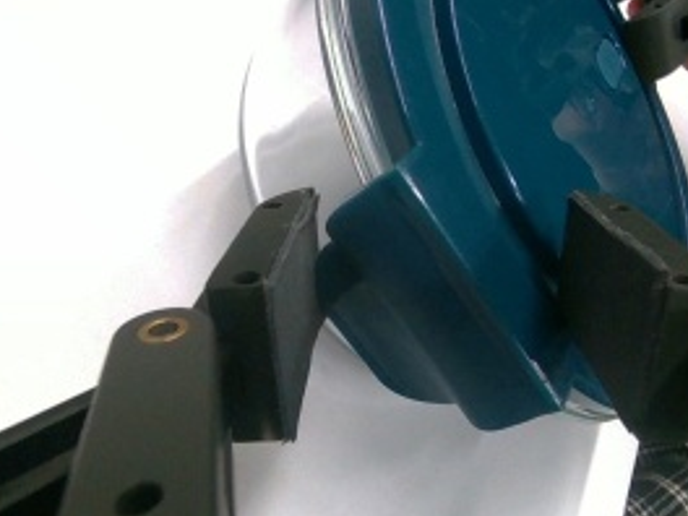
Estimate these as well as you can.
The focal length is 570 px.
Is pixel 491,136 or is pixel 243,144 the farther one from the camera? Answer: Pixel 243,144
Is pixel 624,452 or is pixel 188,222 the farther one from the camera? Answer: Pixel 624,452
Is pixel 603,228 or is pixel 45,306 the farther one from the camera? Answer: Pixel 45,306
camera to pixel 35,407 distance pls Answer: 124 millimetres
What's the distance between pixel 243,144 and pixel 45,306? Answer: 76 millimetres
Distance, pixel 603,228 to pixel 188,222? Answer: 113 millimetres
